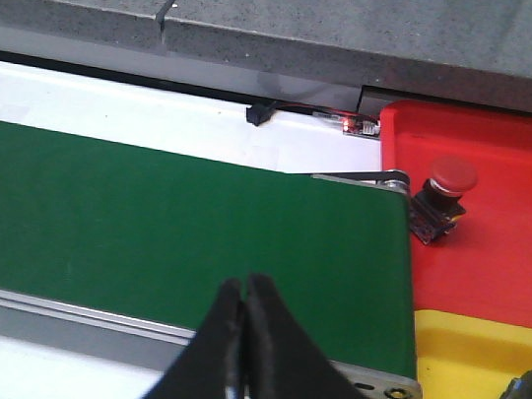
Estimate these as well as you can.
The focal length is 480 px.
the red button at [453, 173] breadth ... 3.4 centimeters
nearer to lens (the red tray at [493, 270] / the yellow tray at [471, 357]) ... The yellow tray
